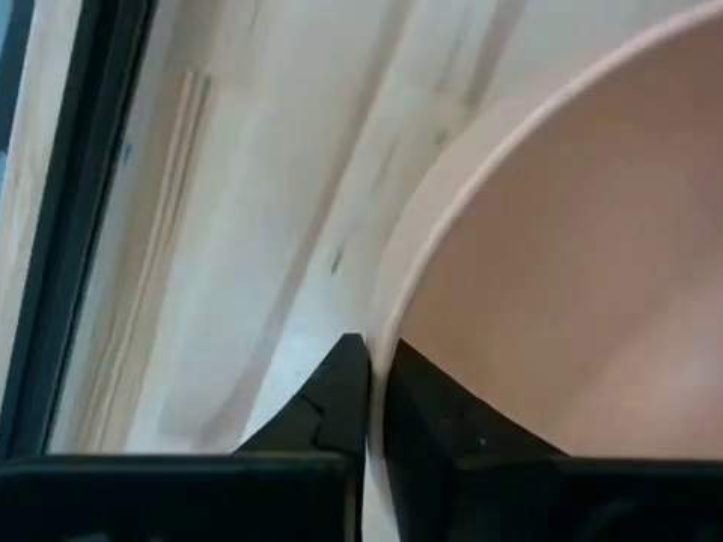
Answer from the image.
Prompt: Find the distance between the surface at x=51, y=417 and the camera.
[A] 35.7 cm [B] 24.2 cm
Response: B

Prompt: Is the surface at x=378, y=363 less than 20 cm from the camera?
[A] No [B] Yes
Response: B

Prompt: What is the distance between the camera and the surface at x=405, y=286?
[A] 4.6 cm [B] 8.6 cm
Response: B

Prompt: Please estimate how far the surface at x=652, y=44 lies from the surface at x=51, y=417.
[A] 41.0 cm [B] 28.6 cm
Response: B

Prompt: Who's closer to the camera, the surface at x=550, y=336 or the surface at x=652, y=44?
[A] the surface at x=550, y=336 [B] the surface at x=652, y=44
Response: B

Prompt: How far is the surface at x=405, y=286 located from the surface at x=378, y=363?
Response: 1.6 cm.

